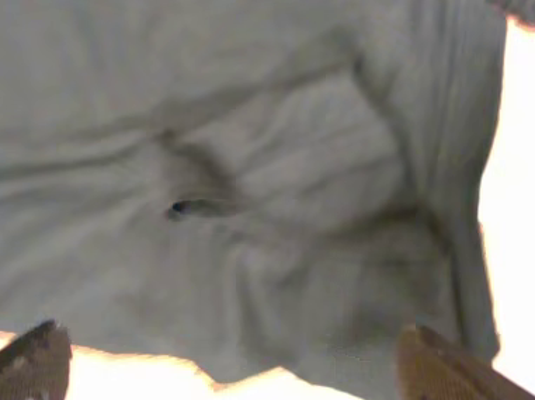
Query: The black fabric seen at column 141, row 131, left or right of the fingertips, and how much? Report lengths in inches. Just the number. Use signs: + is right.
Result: -2.4
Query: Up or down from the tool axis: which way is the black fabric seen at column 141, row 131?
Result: down
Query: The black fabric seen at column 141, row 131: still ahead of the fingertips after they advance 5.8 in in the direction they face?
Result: Yes.
